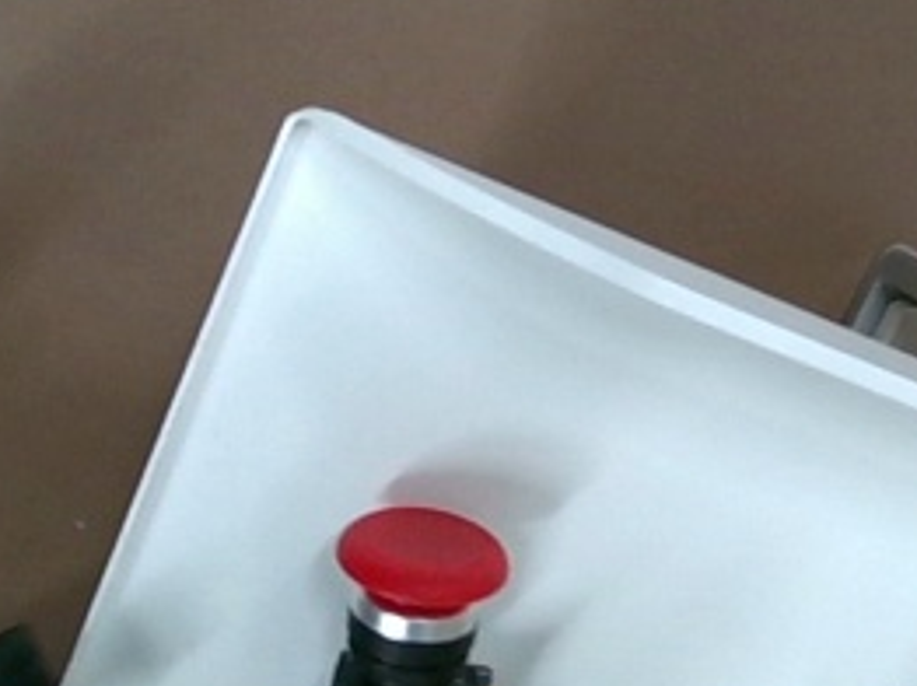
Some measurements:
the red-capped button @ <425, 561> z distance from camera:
29.1 cm
